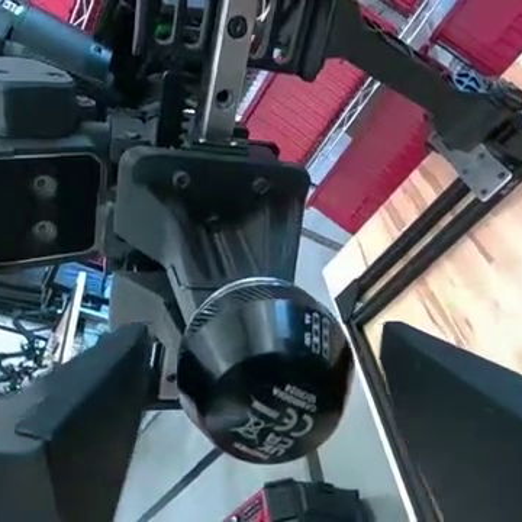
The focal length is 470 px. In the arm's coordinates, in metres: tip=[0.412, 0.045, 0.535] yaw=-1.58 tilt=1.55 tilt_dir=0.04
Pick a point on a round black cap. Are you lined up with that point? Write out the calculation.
Round black cap: at (264, 373)
Where the gripper would land if it went straight down: (270, 347)
Error right in the image ≈ -0.003 m
Error up in the image ≈ -0.007 m
Image right, in the arm's axes = (cos(yaw), sin(yaw)) = (cos(-1.58), sin(-1.58)) = (-0.009, -1.000)
Image up, in the arm's axes = (-sin(yaw), cos(yaw)) = (1.000, -0.009)
Move = error right * image right + error up * image up = -0.003 * (-0.009, -1.000) + (-0.007) * (1.000, -0.009) = (-0.007, 0.003) m
Goal = tip + move = (0.412, 0.045) + (-0.007, 0.003) = (0.405, 0.048) m
Distance to move = sqrt((-0.007)^2 + 0.003^2) = 0.008 m
Lined up (within 0.02 m)? 0.008 < 0.02, so yes
